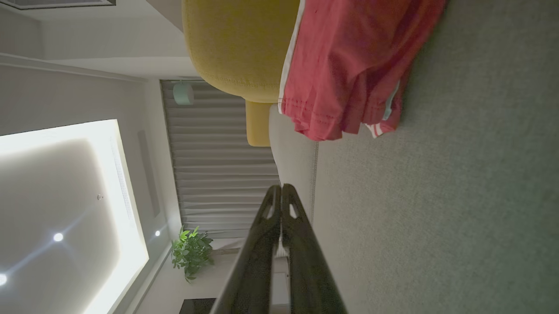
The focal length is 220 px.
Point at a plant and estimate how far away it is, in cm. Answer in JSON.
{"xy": [191, 247], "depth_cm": 345.4}
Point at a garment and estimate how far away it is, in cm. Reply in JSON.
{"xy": [360, 37], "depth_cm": 12.7}
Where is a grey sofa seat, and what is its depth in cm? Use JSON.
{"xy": [433, 205], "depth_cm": 14.5}
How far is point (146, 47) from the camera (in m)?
1.612
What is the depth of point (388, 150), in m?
0.191
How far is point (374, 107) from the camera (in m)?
0.155
